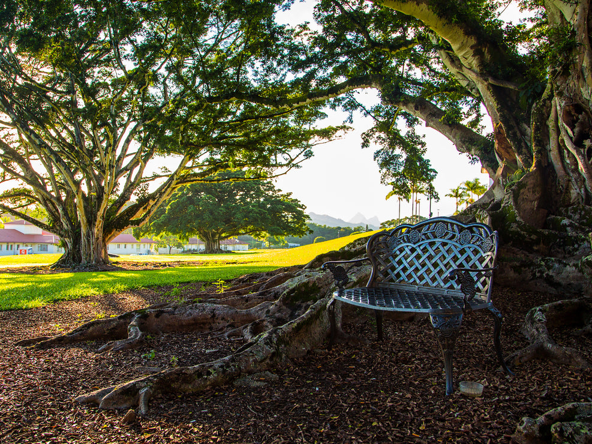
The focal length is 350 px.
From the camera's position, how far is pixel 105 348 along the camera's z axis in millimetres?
4252

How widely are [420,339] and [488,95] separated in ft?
21.4

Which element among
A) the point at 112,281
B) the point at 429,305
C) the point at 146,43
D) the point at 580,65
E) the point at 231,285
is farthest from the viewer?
the point at 146,43

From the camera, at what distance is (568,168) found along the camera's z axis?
594cm

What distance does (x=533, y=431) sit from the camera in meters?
2.04

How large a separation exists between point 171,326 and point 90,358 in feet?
3.81

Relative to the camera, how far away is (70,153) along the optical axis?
615 inches

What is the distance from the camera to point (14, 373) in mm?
3407

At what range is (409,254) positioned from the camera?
428 centimetres

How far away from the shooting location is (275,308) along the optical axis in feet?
15.7

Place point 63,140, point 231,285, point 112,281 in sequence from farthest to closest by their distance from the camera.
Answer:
point 63,140
point 112,281
point 231,285

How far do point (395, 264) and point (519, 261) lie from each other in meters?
2.40

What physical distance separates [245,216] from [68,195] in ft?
56.8

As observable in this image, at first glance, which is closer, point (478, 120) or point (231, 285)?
point (231, 285)

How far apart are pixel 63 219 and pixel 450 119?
18328 mm

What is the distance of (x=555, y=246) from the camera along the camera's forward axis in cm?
529

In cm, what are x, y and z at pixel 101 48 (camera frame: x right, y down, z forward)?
(-803, -718, 1446)

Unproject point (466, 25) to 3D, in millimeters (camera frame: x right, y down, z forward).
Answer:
(3761, -4317, 7652)

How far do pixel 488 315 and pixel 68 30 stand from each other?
15.8 meters

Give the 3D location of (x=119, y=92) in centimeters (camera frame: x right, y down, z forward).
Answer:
(-740, -542, 1467)

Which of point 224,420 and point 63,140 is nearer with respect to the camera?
point 224,420

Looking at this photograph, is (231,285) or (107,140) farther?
(107,140)

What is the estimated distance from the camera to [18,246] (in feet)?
187
